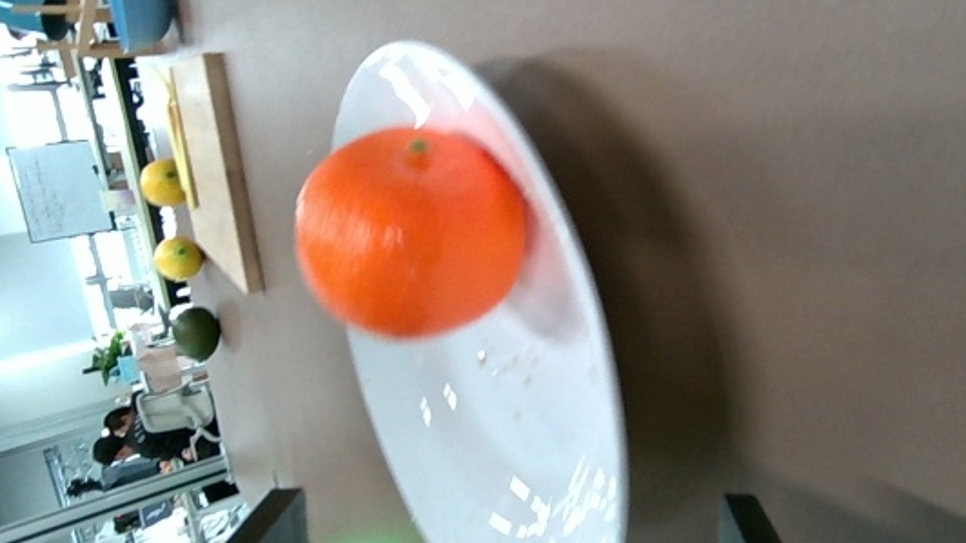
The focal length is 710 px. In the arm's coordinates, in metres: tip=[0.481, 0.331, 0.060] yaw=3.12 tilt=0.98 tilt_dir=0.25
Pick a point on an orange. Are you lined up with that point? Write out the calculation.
Orange: at (409, 218)
Where the gripper would land if lowered vertically: (619, 462)
Gap right in the image ≈ -0.069 m
Gap up in the image ≈ 0.053 m
Image right, in the arm's axes = (cos(yaw), sin(yaw)) = (cos(3.12), sin(3.12)) = (-1.000, 0.022)
Image up, in the arm's axes = (-sin(yaw), cos(yaw)) = (-0.022, -1.000)
Move = gap right · image right + gap up · image up = -0.069 · (-1.000, 0.022) + 0.053 · (-0.022, -1.000) = (0.068, -0.055) m
Target = tip + move = (0.481, 0.331) + (0.068, -0.055) = (0.549, 0.276) m
Length of the move = √(0.068² + (-0.055)²) = 0.087 m
Lined up (within 0.02 m)? 0.087 ≥ 0.02, so no
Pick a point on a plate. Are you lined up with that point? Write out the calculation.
Plate: at (494, 413)
Where the gripper would land if lowered vertically: (619, 462)
Gap right in the image ≈ -0.100 m
Gap up in the image ≈ -0.044 m (measured parallel to the ground, though from here the point appears above the landing spot)
Image right, in the arm's axes = (cos(yaw), sin(yaw)) = (cos(3.12), sin(3.12)) = (-1.000, 0.022)
Image up, in the arm's axes = (-sin(yaw), cos(yaw)) = (-0.022, -1.000)
Move = gap right · image right + gap up · image up = -0.100 · (-1.000, 0.022) + (-0.044) · (-0.022, -1.000) = (0.101, 0.042) m
Target = tip + move = (0.481, 0.331) + (0.101, 0.042) = (0.582, 0.373) m
Length of the move = √(0.101² + 0.042²) = 0.109 m
Lined up (within 0.02 m)? 0.109 ≥ 0.02, so no
